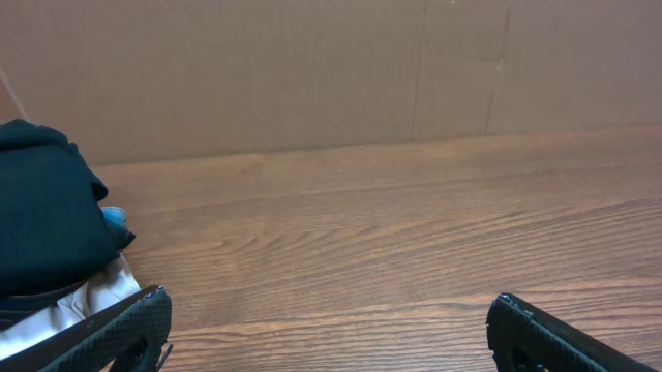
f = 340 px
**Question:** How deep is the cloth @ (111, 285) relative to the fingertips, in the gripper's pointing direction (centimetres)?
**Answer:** 15.1 centimetres.

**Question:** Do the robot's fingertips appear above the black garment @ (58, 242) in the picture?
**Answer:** No.

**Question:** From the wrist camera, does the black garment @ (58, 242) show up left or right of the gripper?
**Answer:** I'm going with left.

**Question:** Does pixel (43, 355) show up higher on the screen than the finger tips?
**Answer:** No.

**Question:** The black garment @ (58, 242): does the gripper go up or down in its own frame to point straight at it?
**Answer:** Go down.

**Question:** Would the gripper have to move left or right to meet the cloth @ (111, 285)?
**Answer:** left

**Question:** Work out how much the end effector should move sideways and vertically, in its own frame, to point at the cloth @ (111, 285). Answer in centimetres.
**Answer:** It's 19.2 centimetres left and 13.2 centimetres down.

